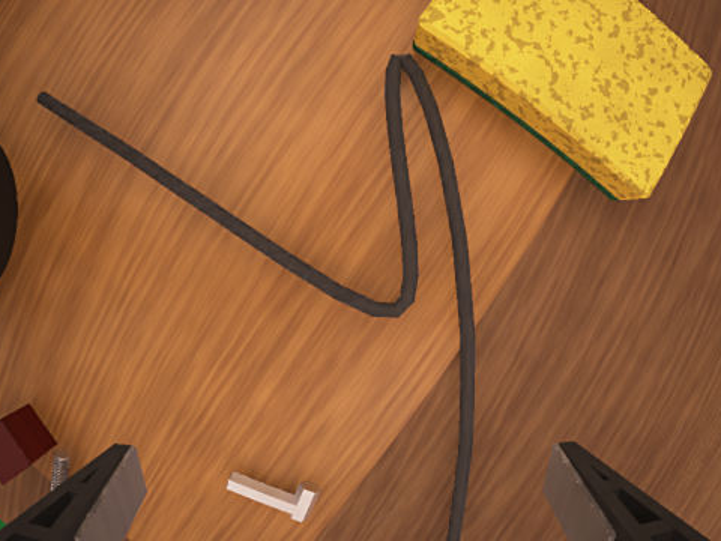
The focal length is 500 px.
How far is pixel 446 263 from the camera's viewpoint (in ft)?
0.638

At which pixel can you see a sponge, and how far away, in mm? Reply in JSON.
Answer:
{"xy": [576, 78], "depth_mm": 160}

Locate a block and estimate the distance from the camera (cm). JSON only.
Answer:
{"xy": [15, 444], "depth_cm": 17.7}

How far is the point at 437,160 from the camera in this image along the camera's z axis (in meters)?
0.187

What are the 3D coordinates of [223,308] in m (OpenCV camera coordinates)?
(-0.056, 0.016, 0.197)

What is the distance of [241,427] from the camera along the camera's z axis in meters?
0.201

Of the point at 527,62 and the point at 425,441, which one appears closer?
the point at 527,62

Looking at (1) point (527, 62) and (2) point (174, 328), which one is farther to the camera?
(2) point (174, 328)

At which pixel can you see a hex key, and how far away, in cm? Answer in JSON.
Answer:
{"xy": [277, 496], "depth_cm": 19.6}

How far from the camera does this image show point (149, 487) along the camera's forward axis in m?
0.204

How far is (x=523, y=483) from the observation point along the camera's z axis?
203 millimetres

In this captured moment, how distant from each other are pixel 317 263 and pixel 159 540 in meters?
0.159

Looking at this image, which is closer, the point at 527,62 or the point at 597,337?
the point at 527,62

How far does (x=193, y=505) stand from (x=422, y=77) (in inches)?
8.36

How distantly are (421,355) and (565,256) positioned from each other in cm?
7.3

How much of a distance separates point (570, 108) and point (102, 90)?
19.2cm

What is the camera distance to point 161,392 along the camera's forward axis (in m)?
0.200

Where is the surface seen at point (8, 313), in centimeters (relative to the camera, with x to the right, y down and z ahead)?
(-17.0, 2.1, 19.8)

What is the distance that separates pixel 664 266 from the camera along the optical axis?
19.4 centimetres

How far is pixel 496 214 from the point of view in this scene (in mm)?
193
